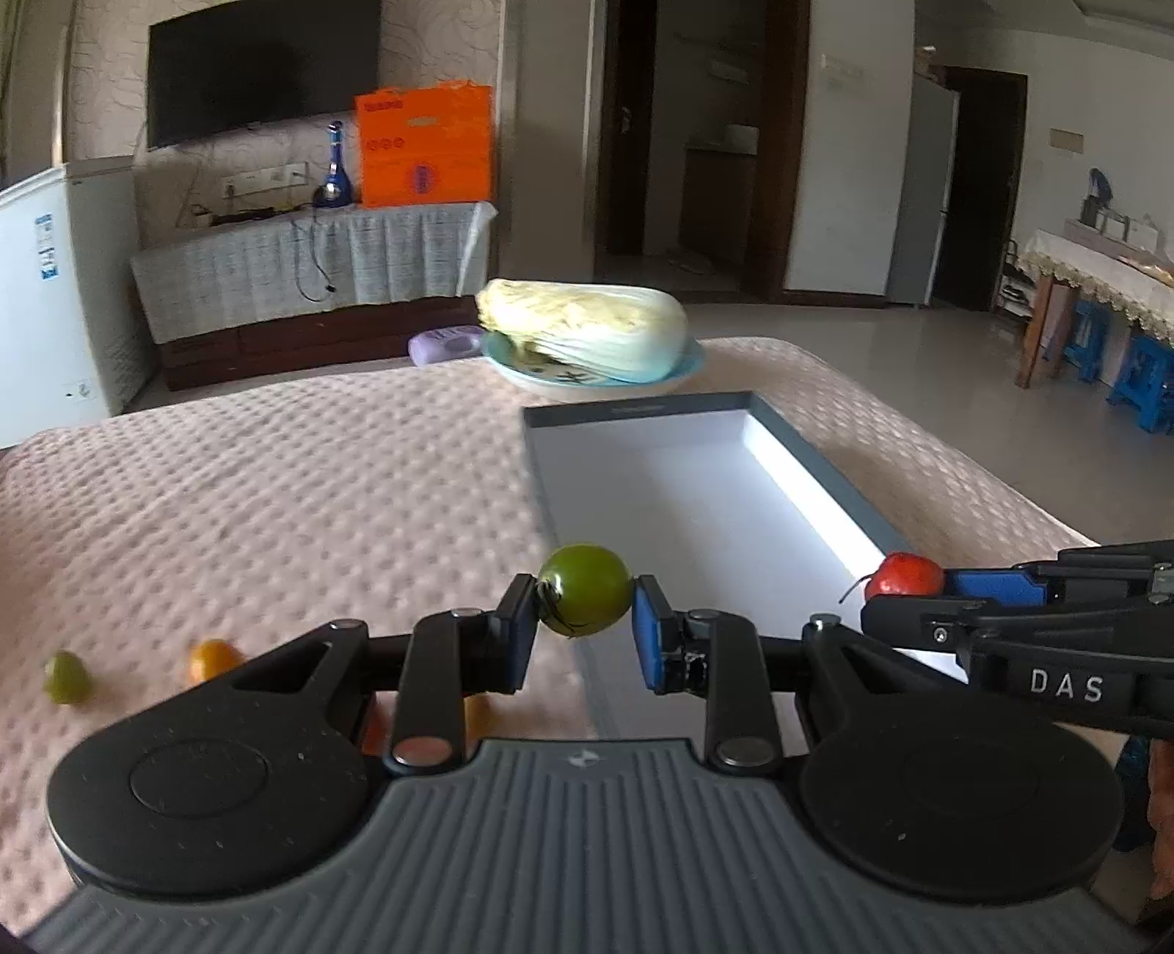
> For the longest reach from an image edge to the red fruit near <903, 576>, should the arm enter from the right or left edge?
left
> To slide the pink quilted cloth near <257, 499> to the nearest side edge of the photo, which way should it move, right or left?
left
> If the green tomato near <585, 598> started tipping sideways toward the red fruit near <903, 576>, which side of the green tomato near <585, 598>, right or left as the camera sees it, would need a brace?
right
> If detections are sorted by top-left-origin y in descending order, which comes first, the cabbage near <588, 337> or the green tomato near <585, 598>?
the green tomato
